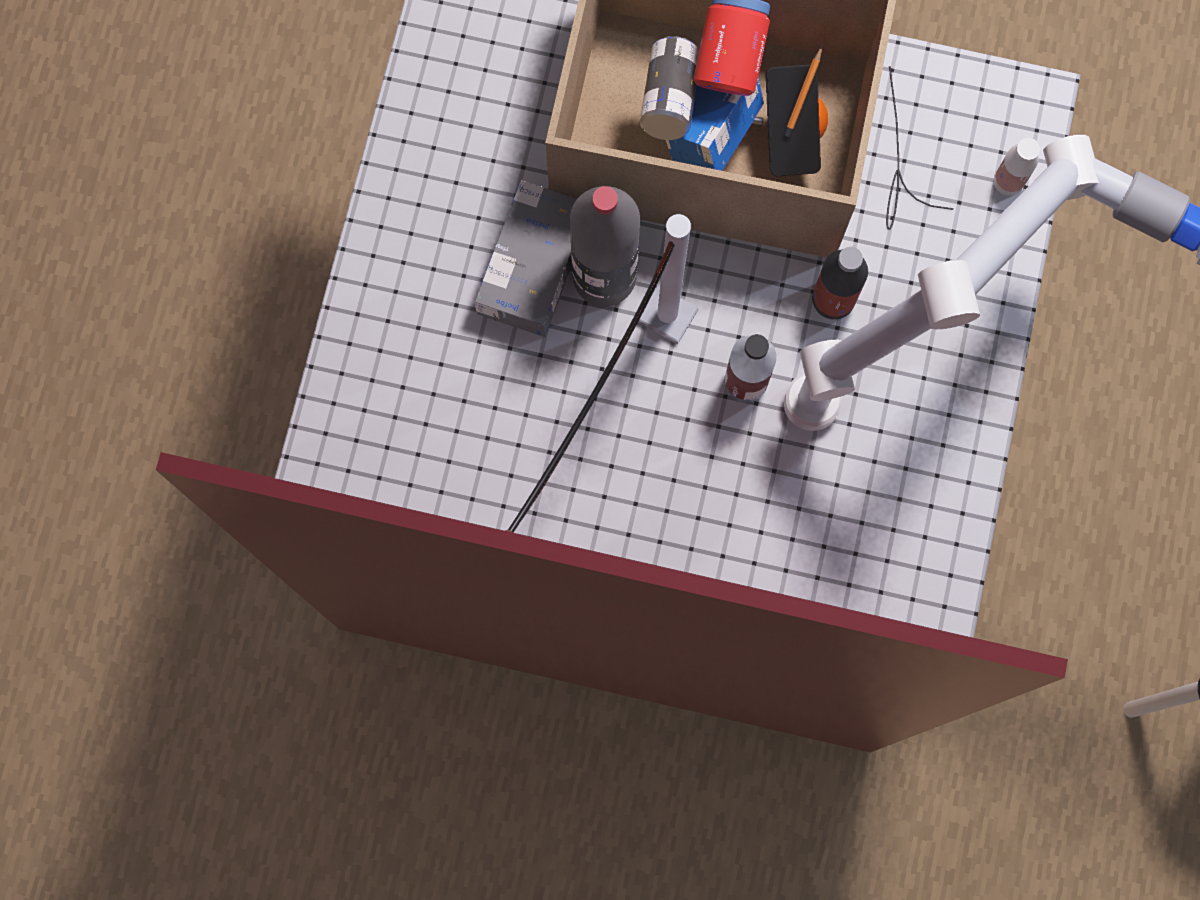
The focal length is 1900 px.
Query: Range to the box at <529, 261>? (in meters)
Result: roughly 2.53 metres
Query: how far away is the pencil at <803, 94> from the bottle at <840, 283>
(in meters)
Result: roughly 0.27 metres
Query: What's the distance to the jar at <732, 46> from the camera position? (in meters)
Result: roughly 2.40 metres
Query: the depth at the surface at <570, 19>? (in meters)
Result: roughly 2.67 metres
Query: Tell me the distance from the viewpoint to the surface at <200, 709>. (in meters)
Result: roughly 3.37 metres
